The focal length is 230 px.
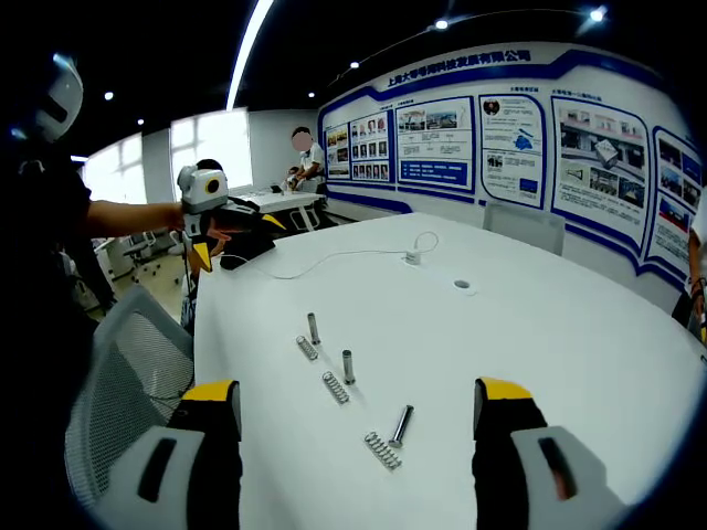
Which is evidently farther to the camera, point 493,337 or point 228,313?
point 228,313

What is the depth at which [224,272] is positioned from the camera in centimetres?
66.3

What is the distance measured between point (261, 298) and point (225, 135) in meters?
4.686

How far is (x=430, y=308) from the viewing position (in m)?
0.455

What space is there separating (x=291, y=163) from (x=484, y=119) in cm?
388.8

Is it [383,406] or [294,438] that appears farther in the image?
[383,406]

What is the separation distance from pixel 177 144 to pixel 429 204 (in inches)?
183.28

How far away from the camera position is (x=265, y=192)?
3415 millimetres

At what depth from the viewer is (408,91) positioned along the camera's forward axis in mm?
2221

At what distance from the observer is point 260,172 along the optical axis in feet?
13.584

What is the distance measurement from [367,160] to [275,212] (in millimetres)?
1780

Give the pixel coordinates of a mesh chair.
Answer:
(127, 375)

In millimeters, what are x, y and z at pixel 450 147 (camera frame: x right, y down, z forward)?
(999, -1357, 2108)

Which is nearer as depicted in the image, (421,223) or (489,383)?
(489,383)

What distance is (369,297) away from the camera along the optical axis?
50.6cm

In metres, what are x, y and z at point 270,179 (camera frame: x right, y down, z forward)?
(-1.808, -1.935, 4.298)

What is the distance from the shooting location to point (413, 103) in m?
2.241

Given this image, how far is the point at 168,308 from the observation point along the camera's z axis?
185.4 centimetres
